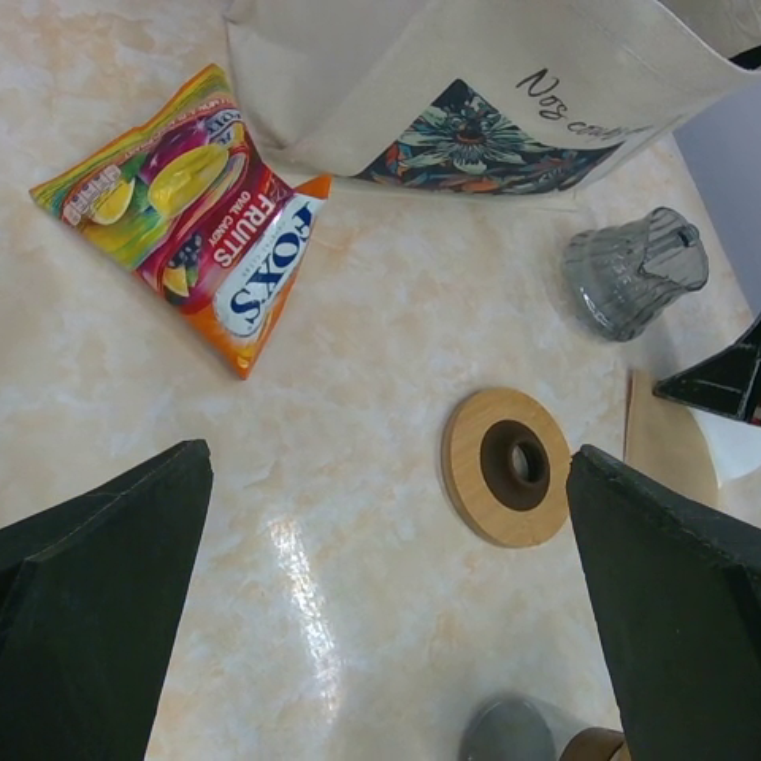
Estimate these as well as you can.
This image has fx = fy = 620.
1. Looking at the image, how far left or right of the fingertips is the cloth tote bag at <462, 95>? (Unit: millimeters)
Maybe 43 mm to the right.
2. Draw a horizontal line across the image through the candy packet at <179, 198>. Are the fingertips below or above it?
In the image, the fingertips are below the candy packet at <179, 198>.
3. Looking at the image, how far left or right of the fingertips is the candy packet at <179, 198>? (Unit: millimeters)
Maybe 115 mm to the left.
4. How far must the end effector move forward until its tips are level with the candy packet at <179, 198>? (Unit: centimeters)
I'd say 22 cm.
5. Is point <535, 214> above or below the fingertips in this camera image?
Point <535, 214> appears above the fingertips in the camera image.
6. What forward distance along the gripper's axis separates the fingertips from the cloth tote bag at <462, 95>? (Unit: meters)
Around 0.28 m to go.
